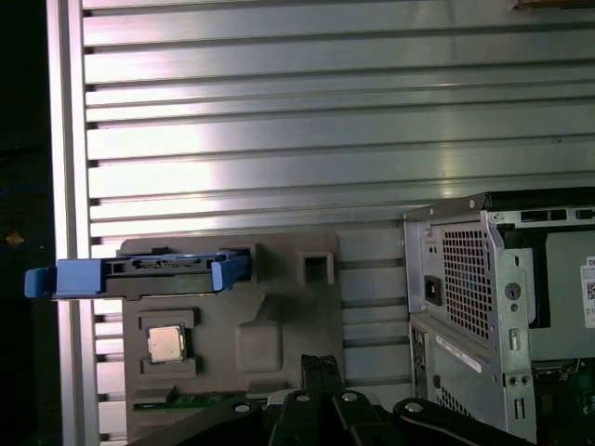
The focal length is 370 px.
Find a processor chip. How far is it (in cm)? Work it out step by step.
Location: (165, 343)
Opposite edges: (147, 345), (184, 343)
Span in the image = √((184 - 147)² + (345 - 343)²) = 37 px
Actual span ≈ 3.5 cm
Distance = focal length × actual span / span in the image = 370 × 3.5 / 37 = 35.0 cm
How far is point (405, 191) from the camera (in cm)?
37.8
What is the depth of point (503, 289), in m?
0.203
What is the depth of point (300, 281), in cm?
33.4
